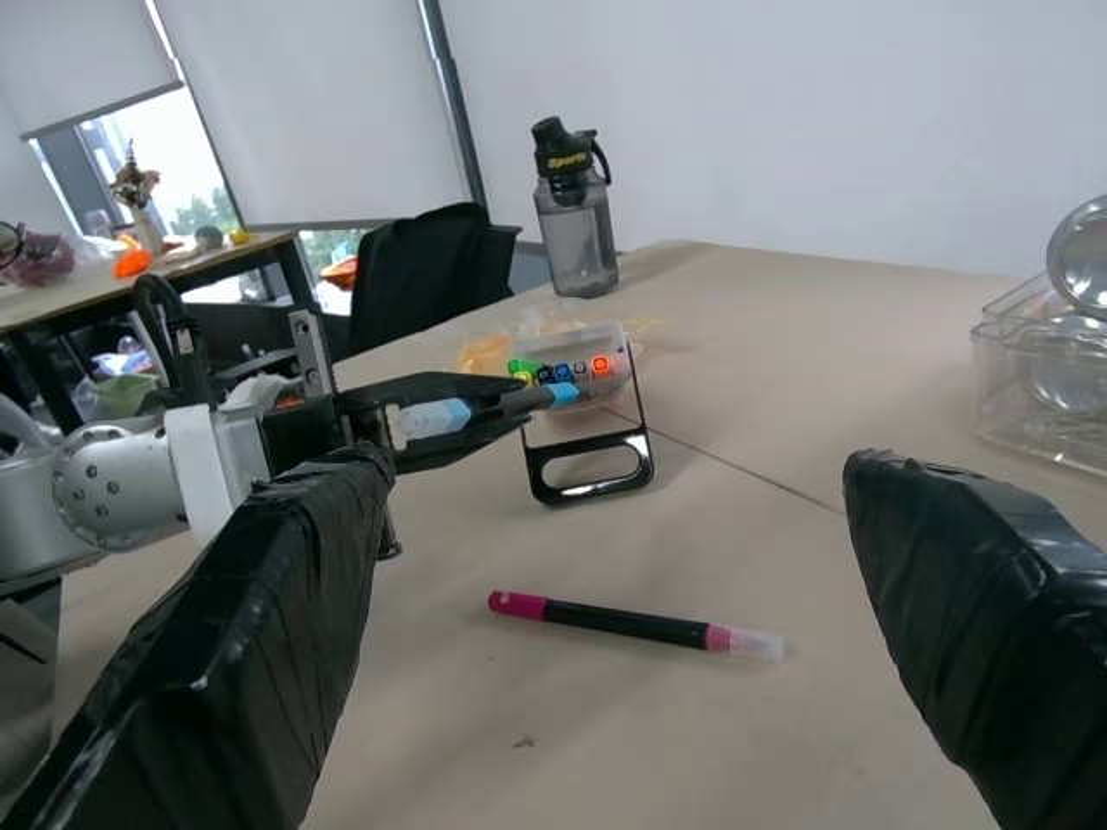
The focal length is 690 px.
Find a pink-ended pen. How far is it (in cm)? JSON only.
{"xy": [633, 623], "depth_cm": 30.5}
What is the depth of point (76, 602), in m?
0.44
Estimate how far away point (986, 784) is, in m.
0.07
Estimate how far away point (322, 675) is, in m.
0.07
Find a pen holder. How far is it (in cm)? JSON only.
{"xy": [587, 424], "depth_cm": 45.7}
